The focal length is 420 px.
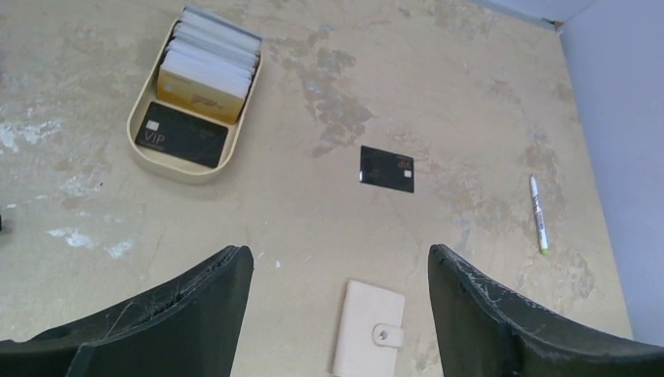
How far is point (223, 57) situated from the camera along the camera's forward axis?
450 millimetres

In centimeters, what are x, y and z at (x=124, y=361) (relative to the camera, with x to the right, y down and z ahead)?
(-3.3, 2.8, 6.9)

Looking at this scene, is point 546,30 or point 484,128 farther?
point 546,30

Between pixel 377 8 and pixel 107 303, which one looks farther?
pixel 377 8

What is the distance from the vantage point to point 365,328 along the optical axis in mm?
485

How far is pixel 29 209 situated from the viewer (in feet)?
1.293

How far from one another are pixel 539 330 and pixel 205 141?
44.1 cm

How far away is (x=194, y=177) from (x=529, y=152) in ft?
1.808

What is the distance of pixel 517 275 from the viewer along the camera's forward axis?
0.611m

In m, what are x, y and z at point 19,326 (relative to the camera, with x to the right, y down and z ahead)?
(-0.262, 0.116, 0.368)

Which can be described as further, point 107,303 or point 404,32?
point 404,32

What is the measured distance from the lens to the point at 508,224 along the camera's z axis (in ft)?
2.076

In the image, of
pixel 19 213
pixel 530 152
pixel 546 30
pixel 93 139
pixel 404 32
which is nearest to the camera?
pixel 19 213

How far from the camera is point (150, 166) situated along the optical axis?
1.417 feet

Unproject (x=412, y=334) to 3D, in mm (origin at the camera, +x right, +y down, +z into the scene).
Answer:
(101, 180, 514)

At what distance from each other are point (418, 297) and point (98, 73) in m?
0.447

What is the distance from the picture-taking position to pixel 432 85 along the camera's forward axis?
64.8 centimetres

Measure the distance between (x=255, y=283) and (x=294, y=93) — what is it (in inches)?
9.54

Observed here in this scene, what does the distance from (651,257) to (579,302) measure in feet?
0.550

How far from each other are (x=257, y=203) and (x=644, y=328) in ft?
2.280

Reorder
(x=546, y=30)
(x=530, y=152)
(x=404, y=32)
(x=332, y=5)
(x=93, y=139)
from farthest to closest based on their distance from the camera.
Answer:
(x=546, y=30) > (x=530, y=152) > (x=404, y=32) > (x=332, y=5) > (x=93, y=139)

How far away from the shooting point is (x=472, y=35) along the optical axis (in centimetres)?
72.7

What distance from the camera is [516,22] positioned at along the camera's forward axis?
793 mm
